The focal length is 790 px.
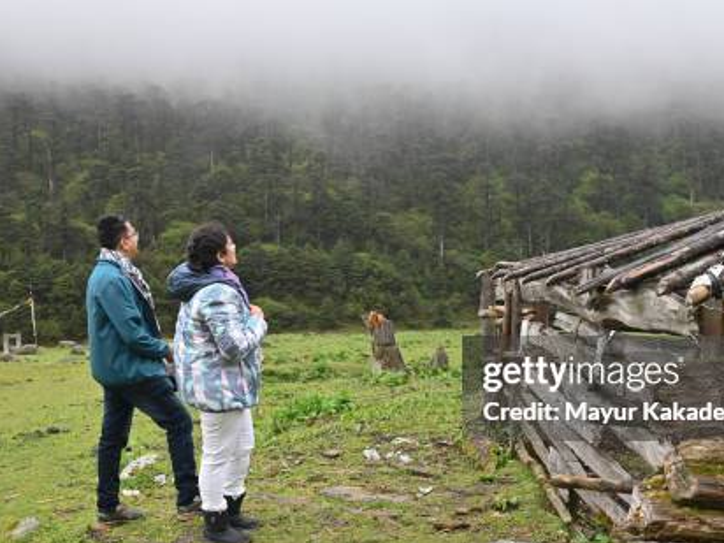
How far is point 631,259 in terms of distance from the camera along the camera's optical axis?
22.5 feet

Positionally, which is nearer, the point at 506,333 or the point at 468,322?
the point at 506,333

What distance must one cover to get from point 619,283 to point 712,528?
4.70 ft

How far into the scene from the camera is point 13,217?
69.8 meters

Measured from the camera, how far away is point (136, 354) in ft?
20.4

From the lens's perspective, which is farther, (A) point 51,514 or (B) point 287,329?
(B) point 287,329

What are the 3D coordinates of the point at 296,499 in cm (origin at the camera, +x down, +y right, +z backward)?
(211, -61, -734)

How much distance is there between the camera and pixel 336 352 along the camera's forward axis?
2476 cm

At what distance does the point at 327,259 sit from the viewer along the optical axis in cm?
6070

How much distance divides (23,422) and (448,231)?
66420 millimetres

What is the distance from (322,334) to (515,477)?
35814mm

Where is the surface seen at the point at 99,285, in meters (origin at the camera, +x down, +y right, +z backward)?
(0.11, -2.03, -6.14)

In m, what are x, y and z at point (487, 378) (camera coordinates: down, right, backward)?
(1.19, 1.39, -8.77)

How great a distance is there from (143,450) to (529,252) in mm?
68564

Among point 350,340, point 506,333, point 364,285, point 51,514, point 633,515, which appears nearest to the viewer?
point 633,515

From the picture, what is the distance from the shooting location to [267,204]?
77.2m

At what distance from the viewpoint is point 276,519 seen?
6746mm

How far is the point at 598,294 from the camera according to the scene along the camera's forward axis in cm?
527

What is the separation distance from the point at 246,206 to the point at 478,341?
212 ft

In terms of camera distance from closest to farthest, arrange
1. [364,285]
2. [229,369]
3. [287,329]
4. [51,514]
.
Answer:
1. [229,369]
2. [51,514]
3. [287,329]
4. [364,285]

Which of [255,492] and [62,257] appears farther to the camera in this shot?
[62,257]

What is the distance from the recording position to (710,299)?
4090 mm

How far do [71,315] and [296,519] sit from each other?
4229 cm
